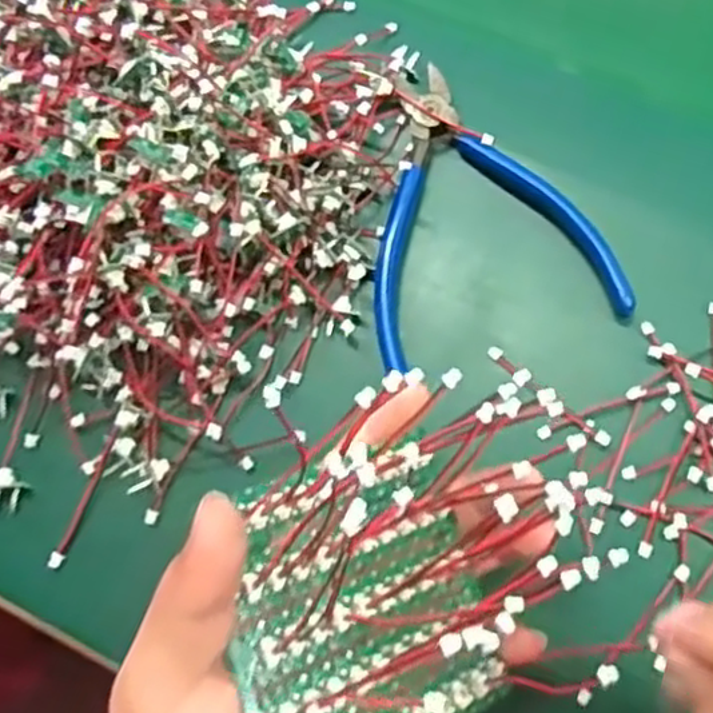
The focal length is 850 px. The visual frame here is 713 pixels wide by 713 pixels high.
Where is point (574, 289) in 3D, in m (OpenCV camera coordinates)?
(0.092, -0.029, 0.347)

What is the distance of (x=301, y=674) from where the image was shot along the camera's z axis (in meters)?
0.261

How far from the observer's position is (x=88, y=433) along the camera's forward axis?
0.360 m

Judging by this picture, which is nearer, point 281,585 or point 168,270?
point 281,585

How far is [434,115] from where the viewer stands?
366 mm

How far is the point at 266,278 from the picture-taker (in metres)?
0.352

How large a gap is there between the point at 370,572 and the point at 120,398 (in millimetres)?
135

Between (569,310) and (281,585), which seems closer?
(281,585)

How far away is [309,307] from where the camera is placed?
0.356m

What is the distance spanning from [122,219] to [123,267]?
0.018 meters

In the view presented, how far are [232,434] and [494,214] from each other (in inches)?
5.53

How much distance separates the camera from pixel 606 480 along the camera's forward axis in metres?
0.319

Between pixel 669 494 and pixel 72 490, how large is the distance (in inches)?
8.85

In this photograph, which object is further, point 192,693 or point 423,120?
point 423,120

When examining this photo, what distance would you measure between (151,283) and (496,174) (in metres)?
0.146

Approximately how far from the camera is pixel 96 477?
35.2 cm

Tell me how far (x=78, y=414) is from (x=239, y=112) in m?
0.134

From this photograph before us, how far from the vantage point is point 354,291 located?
35.7 centimetres

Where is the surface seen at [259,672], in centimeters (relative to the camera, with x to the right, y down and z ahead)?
(-2.5, 8.5, 25.6)

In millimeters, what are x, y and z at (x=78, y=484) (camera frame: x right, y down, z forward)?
(-103, 46, 353)

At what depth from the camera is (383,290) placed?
346mm
